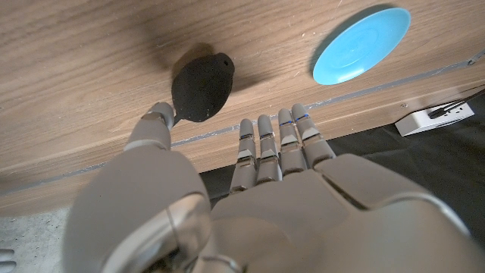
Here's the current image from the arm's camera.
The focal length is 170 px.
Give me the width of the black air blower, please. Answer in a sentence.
To fit around the black air blower, the fingers should spread 58 millimetres.

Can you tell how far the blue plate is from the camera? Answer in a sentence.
The distance between the lens and the blue plate is 196 millimetres.

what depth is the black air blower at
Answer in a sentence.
In this image, the depth of the black air blower is roughly 146 millimetres.

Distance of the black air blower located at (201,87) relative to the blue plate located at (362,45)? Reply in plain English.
Straight-line distance, the blue plate to the black air blower: 193 millimetres.

